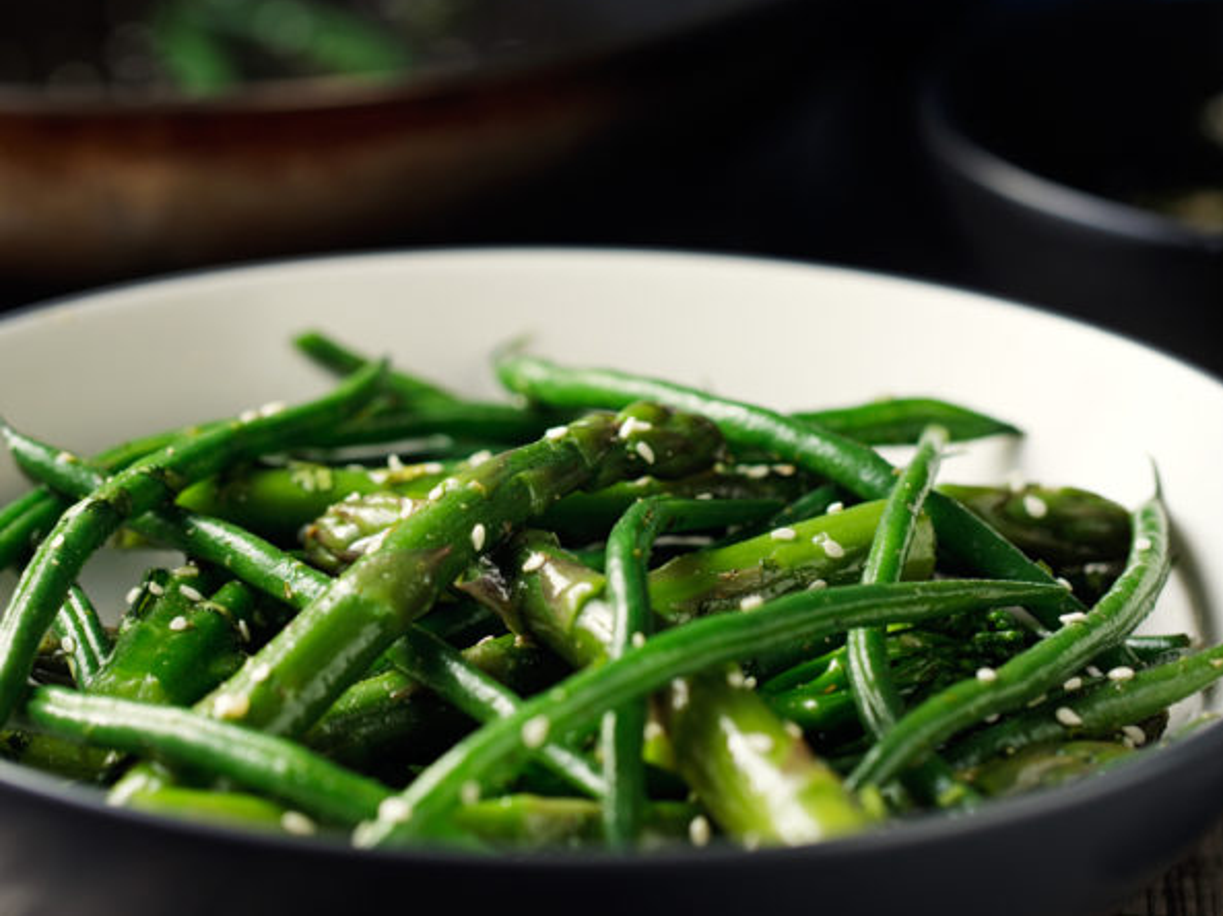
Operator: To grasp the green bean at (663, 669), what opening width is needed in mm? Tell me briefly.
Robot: 6 mm wide.
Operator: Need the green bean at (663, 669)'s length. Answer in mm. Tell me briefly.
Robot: Roughly 102 mm.
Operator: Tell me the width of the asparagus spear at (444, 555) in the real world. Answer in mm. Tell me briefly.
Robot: Just about 12 mm.
